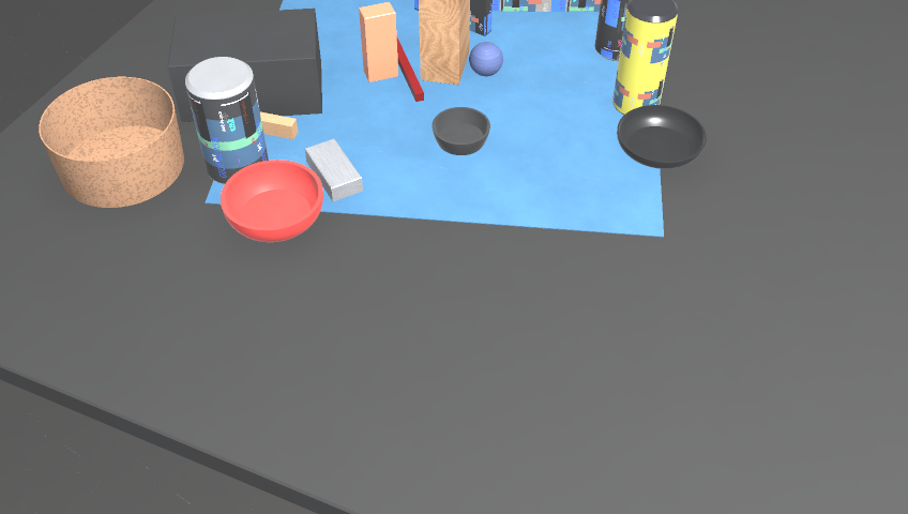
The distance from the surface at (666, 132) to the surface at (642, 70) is 8 cm.
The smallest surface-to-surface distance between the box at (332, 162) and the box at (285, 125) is 4 cm.
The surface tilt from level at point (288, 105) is 90 deg.
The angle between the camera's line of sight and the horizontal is 48 deg.
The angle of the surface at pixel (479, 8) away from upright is 0 deg.
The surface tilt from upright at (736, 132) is 90 deg.
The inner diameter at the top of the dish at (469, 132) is 6 cm.
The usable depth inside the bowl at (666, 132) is 2 cm.
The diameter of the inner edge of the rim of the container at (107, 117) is 13 cm.
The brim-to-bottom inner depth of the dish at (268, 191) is 3 cm.
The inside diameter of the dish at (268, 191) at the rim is 9 cm.
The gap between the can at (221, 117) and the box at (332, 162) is 4 cm.
